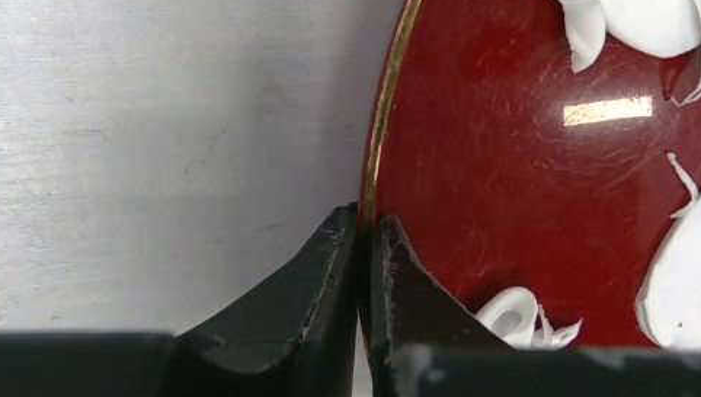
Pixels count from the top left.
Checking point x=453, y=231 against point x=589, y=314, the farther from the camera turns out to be point x=589, y=314.
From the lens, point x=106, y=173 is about 0.139 metres away.
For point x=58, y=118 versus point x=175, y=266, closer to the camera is point x=58, y=118.
